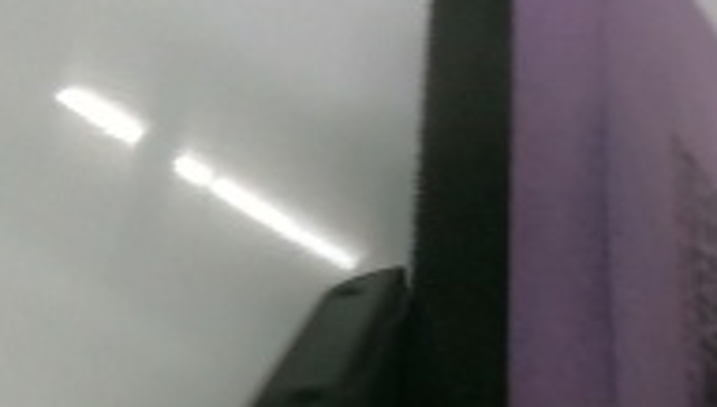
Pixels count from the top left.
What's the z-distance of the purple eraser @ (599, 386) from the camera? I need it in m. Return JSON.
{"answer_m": 0.074}
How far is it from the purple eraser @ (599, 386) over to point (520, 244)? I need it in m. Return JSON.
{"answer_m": 0.019}
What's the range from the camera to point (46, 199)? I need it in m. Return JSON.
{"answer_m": 0.140}
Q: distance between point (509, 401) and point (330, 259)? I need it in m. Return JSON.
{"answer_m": 0.061}
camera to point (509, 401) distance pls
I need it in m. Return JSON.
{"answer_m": 0.079}
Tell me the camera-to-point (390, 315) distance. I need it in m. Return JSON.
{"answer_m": 0.091}
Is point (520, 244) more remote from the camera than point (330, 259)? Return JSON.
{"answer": false}
